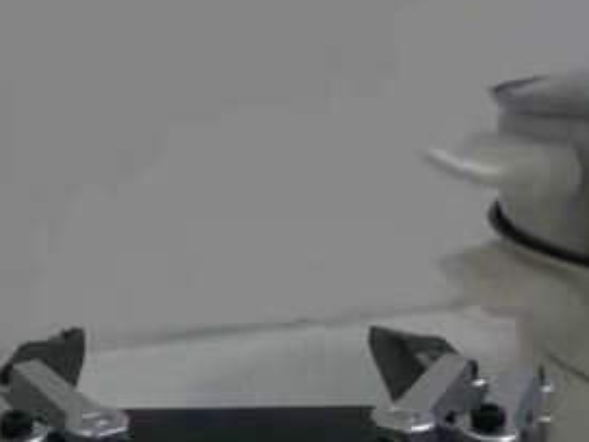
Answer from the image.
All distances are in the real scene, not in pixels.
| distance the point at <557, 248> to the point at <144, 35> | 39.4 centimeters |
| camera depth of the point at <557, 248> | 33.5 centimeters |
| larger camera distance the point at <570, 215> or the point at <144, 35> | the point at <144, 35> |
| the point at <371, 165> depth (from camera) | 66.0 centimeters |
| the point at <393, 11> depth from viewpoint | 63.1 centimeters |
